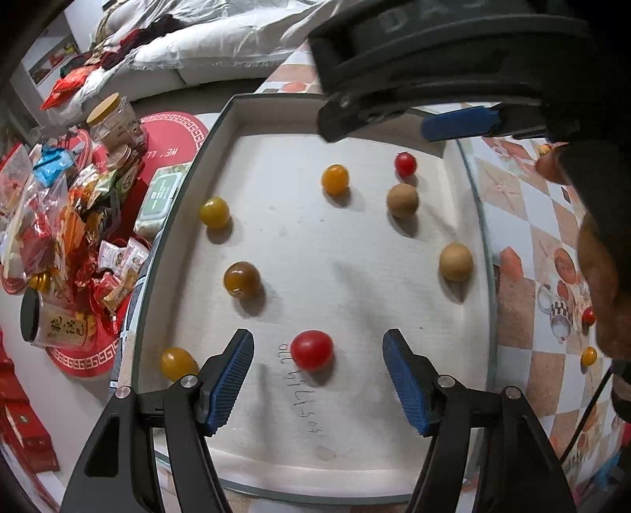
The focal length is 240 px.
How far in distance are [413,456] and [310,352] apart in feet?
0.346

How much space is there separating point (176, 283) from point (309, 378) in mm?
110

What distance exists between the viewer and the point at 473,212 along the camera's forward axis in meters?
0.148

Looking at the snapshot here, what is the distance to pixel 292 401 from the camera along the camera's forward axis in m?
0.130

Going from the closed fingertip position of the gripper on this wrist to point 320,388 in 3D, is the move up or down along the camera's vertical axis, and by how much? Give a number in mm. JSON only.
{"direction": "down", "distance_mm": 36}

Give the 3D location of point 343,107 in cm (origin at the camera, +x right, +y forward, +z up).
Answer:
(1.0, 7.8, 6.2)

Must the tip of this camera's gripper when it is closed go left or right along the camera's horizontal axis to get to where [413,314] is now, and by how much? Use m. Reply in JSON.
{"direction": "right", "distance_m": 0.062}

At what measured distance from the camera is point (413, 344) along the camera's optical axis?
14.2 centimetres

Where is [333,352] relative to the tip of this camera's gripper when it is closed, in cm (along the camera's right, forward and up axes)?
(0.9, 0.9, -1.5)

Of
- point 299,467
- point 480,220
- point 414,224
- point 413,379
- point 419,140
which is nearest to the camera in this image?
point 413,379

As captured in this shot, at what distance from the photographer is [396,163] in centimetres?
17.6

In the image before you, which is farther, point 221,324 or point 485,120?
point 221,324

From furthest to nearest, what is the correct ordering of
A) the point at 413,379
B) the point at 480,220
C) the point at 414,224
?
the point at 414,224, the point at 480,220, the point at 413,379

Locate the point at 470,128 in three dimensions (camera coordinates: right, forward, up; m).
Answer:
(0.091, 0.106, 0.084)

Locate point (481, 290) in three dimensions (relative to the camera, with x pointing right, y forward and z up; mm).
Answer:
(106, 132, -14)

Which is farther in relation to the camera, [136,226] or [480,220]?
[136,226]

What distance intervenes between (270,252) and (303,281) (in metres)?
0.030

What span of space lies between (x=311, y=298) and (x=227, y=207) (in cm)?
8.7

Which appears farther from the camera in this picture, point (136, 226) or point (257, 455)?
point (136, 226)

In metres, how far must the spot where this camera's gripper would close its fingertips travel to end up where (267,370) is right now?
0.040

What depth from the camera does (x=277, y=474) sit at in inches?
4.29

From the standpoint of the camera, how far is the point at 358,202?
0.574 feet

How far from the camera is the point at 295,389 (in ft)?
0.435

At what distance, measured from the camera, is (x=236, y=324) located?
145 mm

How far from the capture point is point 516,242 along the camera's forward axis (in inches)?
6.73

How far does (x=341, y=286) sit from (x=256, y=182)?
0.350 ft

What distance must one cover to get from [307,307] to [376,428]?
90 mm
